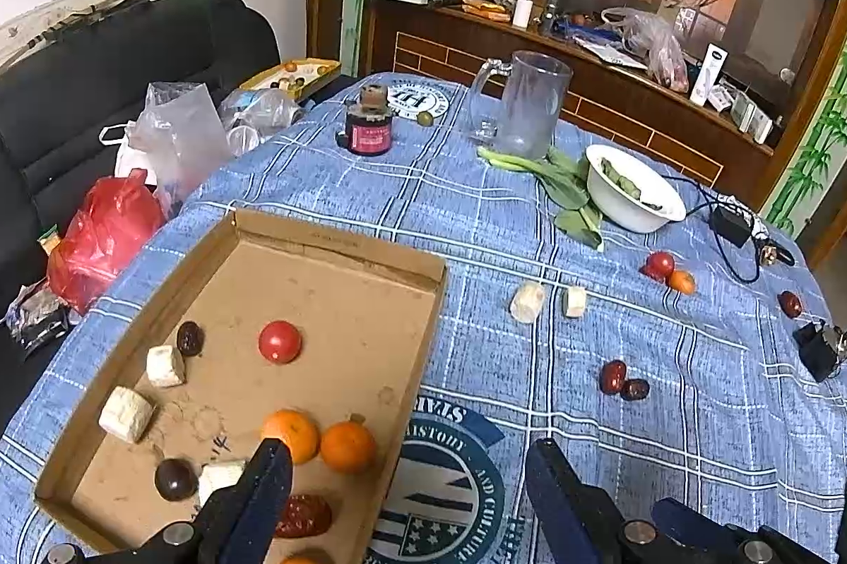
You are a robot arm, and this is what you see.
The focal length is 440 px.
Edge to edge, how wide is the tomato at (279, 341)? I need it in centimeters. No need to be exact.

3 centimeters

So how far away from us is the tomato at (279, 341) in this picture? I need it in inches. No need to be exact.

12 inches

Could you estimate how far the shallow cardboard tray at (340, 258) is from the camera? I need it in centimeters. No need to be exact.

38 centimeters

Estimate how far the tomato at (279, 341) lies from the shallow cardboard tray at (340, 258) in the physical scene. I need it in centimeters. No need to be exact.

11 centimeters

